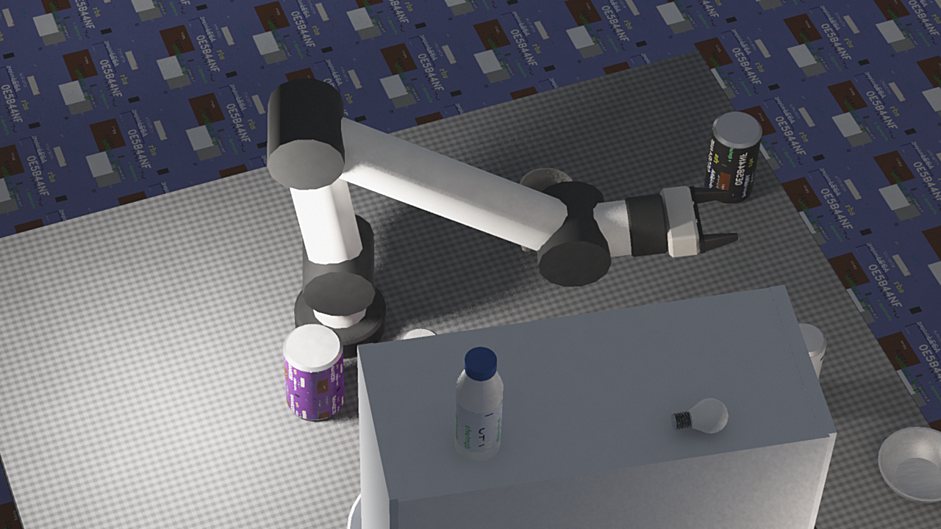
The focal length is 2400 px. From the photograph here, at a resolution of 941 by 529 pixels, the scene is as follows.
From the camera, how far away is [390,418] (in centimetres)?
232.8

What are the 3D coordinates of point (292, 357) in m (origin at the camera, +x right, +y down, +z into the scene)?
(-0.219, 0.114, 2.940)

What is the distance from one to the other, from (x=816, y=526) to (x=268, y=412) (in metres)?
0.696

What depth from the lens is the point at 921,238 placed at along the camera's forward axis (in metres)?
4.209

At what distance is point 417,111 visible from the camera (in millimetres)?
4375

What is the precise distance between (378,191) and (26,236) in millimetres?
585

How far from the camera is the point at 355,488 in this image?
2952mm

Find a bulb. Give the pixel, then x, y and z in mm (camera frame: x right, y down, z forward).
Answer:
(702, 416), at (223, 147, 2303)

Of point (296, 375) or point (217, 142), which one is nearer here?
point (296, 375)

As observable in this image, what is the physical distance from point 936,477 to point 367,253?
0.760 m

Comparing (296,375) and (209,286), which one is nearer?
(296,375)

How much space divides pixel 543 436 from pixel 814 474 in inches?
10.99

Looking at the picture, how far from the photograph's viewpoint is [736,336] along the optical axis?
2.401 meters

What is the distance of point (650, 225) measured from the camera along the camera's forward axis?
2.944 meters

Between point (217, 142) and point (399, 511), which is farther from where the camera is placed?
point (217, 142)

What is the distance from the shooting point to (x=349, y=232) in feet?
9.642

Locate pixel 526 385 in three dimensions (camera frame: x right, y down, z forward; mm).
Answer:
(55, 119, 2357)

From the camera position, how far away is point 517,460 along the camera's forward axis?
230.0 cm
